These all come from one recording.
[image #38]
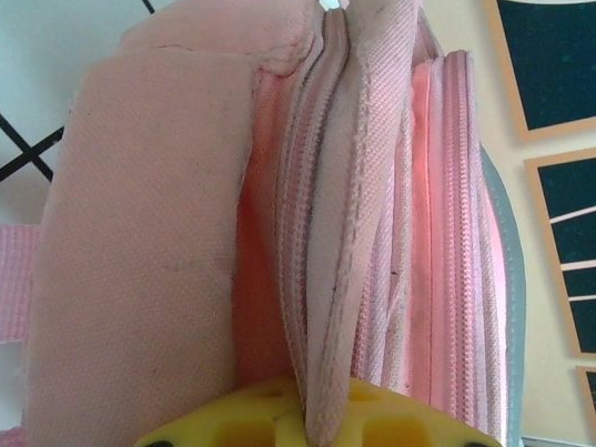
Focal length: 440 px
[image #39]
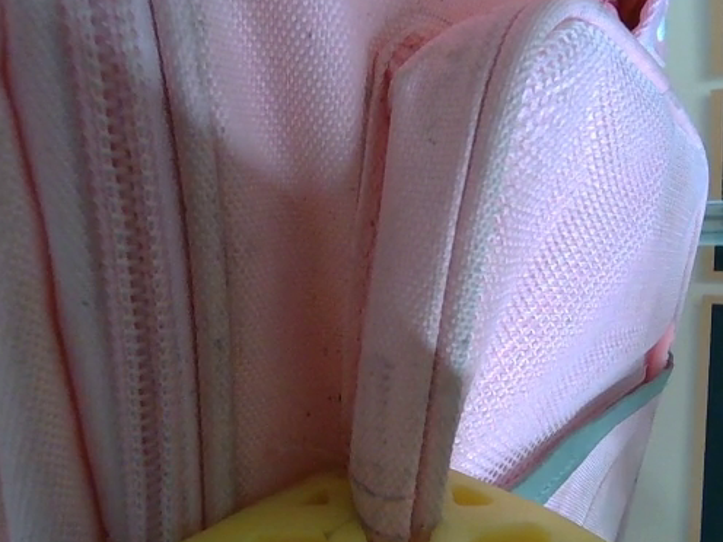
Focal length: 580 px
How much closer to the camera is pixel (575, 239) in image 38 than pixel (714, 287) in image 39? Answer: 22 cm
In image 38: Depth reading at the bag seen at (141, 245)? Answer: about 8 cm
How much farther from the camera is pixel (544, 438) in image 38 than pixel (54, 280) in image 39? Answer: 68 cm
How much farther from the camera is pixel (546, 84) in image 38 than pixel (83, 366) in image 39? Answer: 32 cm
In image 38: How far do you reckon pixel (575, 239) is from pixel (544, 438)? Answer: about 47 cm
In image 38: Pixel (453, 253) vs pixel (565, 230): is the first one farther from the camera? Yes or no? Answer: no
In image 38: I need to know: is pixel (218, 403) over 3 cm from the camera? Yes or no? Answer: yes
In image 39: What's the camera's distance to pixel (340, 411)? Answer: about 9 cm
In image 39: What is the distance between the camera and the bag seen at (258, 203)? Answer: about 8 cm
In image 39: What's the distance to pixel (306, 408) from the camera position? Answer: about 9 cm
